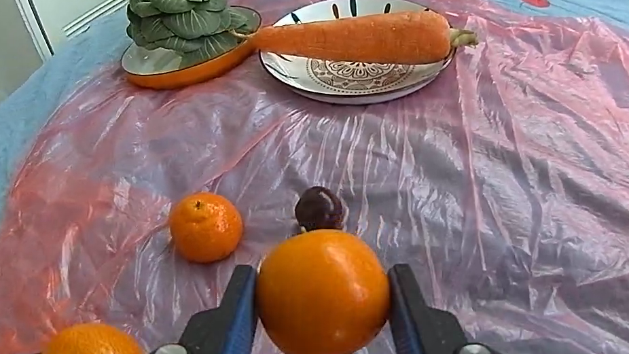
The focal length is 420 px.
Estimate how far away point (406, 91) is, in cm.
34.0
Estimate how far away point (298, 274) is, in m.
0.106
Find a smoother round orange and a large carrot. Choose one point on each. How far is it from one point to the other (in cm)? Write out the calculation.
Smoother round orange: pixel (324, 289), depth: about 10.2 cm
Large carrot: pixel (399, 37), depth: about 34.9 cm
Difference across the image: about 15.9 cm
Depth difference = 34.9 - 10.2 = 24.7 cm
Distance = sqrt(difference across the image^2 + depth difference^2) = sqrt(15.9^2 + 24.7^2) = 29.4 cm
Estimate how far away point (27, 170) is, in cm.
32.4
